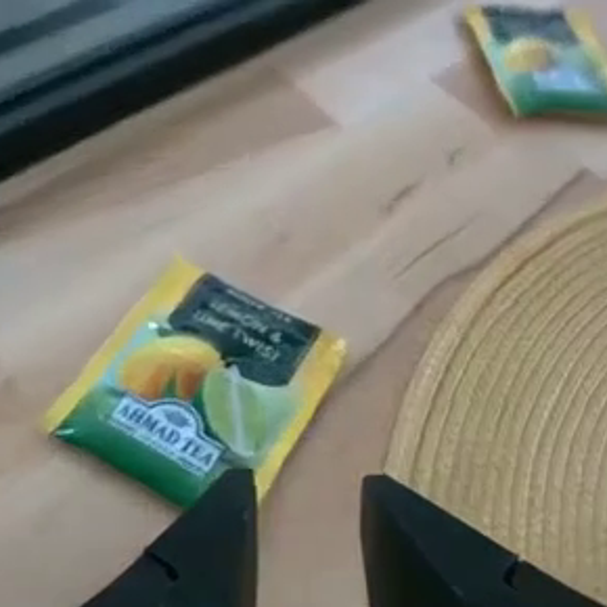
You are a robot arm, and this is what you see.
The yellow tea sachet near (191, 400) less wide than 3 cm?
no

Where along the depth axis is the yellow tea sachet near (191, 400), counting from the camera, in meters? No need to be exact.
0.20

